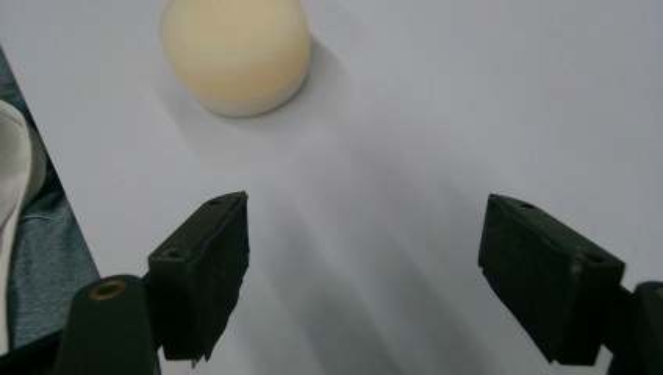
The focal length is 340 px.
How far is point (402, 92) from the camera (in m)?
0.167
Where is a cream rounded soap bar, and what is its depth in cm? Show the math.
Position in the image: (235, 42)
Edges: (168, 58), (308, 58)
Apparent size = 308 − 168 = 140 px
Actual size ≈ 6.1 cm
Depth = focal length × actual size ÷ apparent size = 340 × 6.1 ÷ 140 = 14.8 cm
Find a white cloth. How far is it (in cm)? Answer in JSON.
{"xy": [21, 146], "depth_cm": 28.3}
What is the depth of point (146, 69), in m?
0.182
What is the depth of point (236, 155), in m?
0.156
